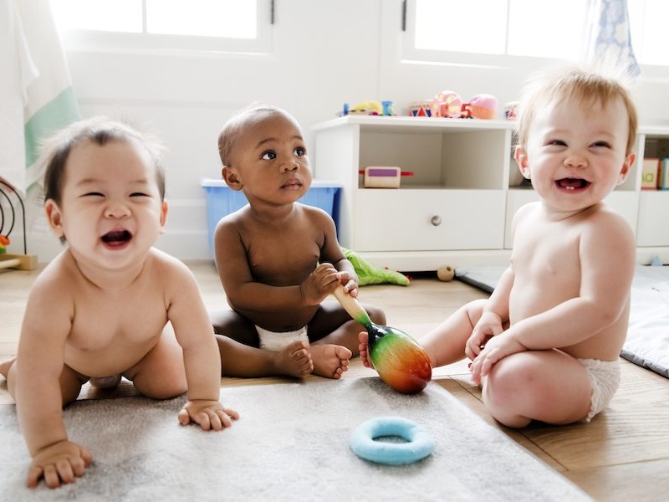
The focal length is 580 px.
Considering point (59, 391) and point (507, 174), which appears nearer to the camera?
point (59, 391)

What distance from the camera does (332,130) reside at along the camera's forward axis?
76.7 inches

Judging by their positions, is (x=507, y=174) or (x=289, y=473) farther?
(x=507, y=174)

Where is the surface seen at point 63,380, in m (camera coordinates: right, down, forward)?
(-0.36, 0.17, 0.77)

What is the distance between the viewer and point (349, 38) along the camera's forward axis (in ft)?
7.09

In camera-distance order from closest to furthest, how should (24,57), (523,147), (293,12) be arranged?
(523,147) < (24,57) < (293,12)

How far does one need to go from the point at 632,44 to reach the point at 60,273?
2.55 m

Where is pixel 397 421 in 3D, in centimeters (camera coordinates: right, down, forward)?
(8, 21, 71)

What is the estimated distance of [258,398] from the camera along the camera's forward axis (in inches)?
32.3

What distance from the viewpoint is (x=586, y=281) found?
2.45 ft

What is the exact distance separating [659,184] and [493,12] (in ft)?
2.98

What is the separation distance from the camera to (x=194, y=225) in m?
2.11

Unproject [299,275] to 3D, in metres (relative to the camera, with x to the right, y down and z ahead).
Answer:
(-0.06, 0.04, 1.03)

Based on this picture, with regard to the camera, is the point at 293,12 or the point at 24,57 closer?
the point at 24,57

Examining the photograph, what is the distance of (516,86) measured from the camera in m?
2.33

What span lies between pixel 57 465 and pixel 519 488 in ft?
1.55

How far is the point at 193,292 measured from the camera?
755mm

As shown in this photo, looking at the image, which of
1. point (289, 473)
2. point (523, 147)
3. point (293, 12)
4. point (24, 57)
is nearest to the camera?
point (289, 473)

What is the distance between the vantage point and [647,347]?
3.42ft

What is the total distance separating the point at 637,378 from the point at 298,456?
24.2 inches

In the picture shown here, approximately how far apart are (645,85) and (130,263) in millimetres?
2474

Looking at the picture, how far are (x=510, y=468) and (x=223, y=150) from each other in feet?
2.22

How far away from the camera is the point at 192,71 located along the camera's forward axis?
203cm
